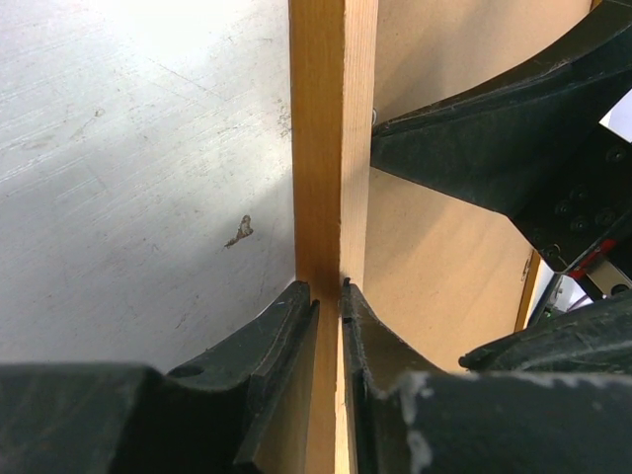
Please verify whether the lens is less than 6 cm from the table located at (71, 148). Nope
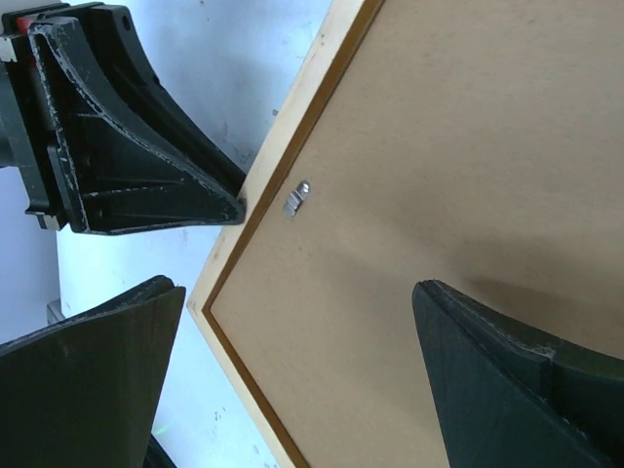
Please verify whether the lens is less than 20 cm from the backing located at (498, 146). Yep
